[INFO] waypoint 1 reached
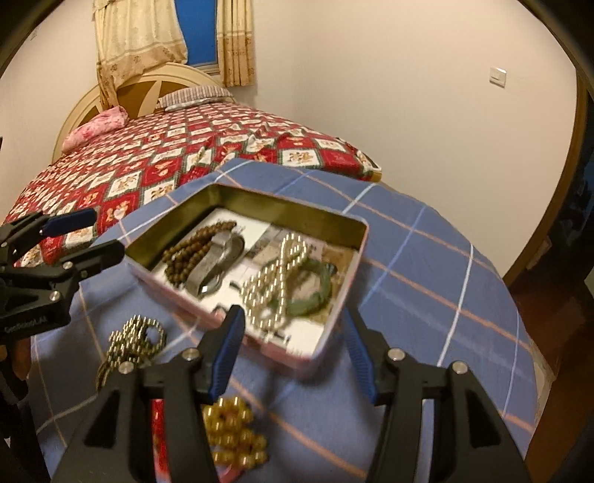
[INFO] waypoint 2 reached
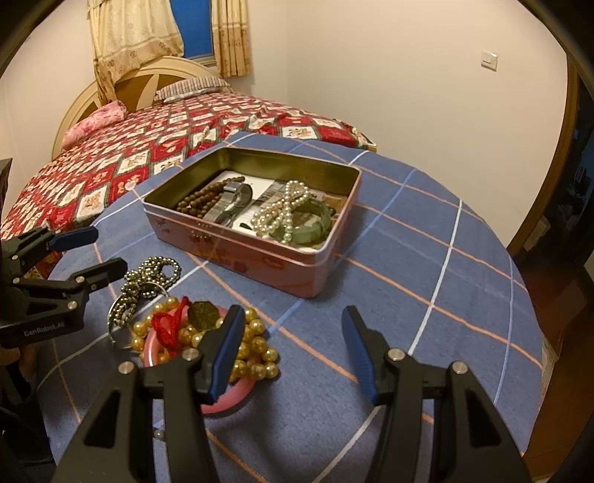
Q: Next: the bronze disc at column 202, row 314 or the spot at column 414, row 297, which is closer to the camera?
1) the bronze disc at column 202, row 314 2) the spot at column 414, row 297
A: 1
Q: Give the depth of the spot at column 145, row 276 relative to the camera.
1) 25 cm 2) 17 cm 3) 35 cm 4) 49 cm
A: 2
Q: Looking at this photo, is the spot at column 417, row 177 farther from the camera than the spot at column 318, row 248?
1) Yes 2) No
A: 1
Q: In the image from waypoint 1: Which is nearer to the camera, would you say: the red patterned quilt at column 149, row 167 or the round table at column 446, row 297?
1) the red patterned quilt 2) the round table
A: 2
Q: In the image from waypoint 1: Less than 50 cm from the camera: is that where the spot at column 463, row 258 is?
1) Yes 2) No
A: 1
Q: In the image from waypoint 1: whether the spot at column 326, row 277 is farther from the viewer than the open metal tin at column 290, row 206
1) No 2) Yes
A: 1
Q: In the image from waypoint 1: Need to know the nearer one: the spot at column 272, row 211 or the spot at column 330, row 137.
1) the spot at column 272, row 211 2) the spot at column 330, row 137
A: 1
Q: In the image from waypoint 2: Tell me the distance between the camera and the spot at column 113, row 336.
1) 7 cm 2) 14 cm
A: 2
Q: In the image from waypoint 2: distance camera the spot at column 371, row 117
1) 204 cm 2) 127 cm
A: 2
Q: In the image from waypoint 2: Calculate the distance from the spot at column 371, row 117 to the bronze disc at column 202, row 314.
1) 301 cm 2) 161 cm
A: 2
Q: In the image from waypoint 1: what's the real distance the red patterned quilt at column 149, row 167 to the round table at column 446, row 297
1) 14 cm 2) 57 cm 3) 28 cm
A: 2
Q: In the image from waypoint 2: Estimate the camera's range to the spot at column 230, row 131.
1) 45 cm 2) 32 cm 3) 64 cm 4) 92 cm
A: 1
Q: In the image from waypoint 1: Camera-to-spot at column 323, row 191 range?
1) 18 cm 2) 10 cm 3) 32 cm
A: 3
